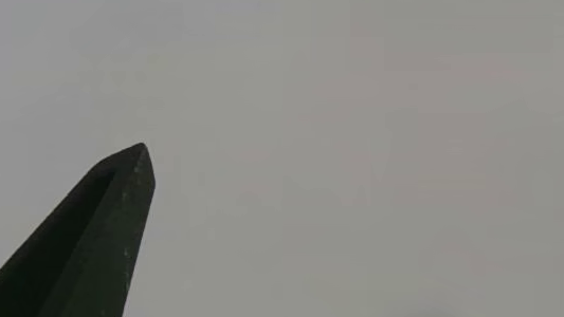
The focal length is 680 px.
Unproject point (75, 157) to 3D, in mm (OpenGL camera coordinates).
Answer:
(-80, 0, -278)

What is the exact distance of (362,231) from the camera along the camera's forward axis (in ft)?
0.741

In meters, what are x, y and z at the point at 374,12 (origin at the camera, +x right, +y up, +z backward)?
(0.044, 0.069, -0.323)

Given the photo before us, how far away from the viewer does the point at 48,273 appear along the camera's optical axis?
9.1cm

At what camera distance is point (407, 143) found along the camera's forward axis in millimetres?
254

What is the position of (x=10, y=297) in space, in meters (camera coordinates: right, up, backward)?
(-0.033, -0.017, -0.087)

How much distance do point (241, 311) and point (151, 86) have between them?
13.1cm

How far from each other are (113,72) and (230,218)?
114 mm

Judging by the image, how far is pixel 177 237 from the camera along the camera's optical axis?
0.238 metres

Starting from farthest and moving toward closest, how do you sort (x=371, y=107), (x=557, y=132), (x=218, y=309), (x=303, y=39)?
(x=303, y=39)
(x=371, y=107)
(x=557, y=132)
(x=218, y=309)

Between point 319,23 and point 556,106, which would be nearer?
point 556,106

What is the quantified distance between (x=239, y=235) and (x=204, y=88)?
0.287ft

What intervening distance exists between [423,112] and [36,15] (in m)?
0.215

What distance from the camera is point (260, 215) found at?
239mm

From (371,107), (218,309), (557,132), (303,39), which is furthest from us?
(303,39)

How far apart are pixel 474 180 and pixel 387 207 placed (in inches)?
1.30

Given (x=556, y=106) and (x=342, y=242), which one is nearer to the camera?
(x=342, y=242)

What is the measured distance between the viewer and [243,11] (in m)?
0.341

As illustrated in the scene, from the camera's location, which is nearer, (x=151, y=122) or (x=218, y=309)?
(x=218, y=309)

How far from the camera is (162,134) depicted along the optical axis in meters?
0.280

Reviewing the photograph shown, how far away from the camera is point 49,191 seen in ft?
0.873

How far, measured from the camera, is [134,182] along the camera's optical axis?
0.377 feet
